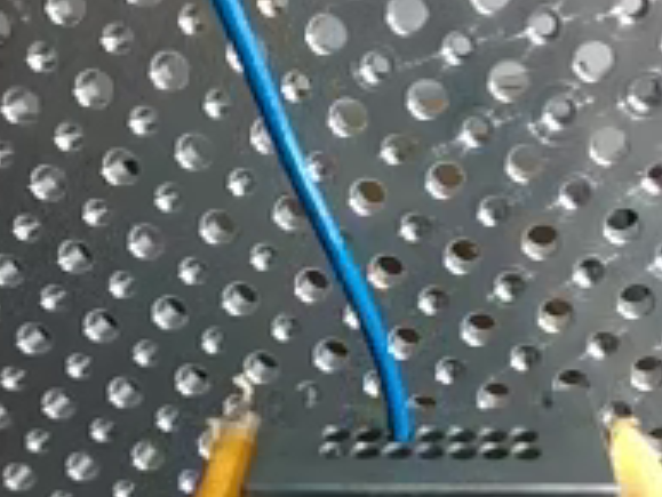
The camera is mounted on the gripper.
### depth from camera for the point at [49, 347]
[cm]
29 centimetres.

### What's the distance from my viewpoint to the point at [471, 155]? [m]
0.25 metres.

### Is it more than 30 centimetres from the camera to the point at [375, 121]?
No.

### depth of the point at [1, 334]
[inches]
11 inches.

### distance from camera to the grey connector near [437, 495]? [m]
0.11 metres.

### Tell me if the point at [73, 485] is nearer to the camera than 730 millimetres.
Yes.

